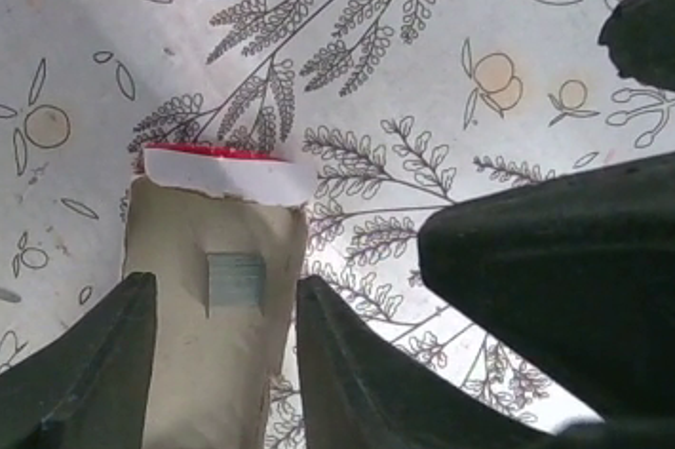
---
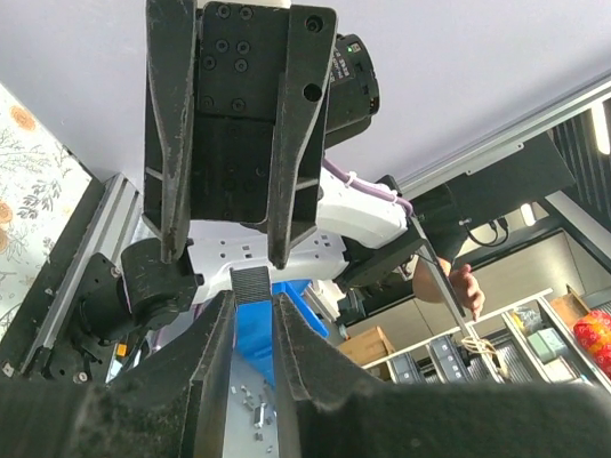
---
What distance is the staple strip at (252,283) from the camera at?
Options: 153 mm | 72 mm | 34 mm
153 mm
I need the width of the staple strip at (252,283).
13 mm
